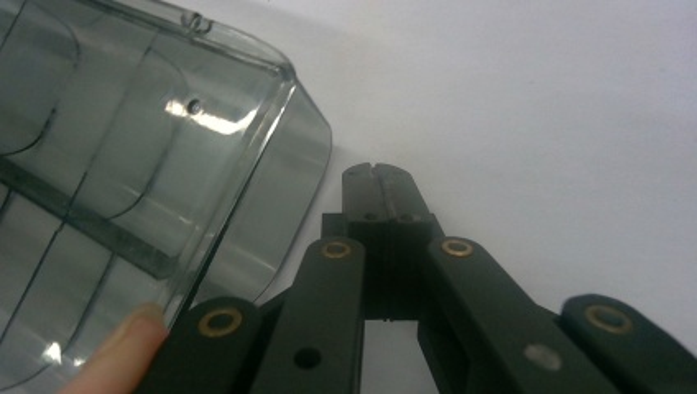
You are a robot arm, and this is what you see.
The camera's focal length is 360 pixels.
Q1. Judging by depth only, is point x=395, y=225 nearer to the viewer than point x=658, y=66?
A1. yes

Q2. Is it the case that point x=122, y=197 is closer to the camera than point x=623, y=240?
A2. no

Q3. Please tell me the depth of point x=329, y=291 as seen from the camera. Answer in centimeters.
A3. about 6.2 centimetres

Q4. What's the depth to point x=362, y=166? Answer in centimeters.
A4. about 12.0 centimetres

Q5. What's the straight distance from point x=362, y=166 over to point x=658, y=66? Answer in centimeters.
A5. about 9.3 centimetres

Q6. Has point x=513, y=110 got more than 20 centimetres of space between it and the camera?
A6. no

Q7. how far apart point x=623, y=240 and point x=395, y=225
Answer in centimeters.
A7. about 7.1 centimetres

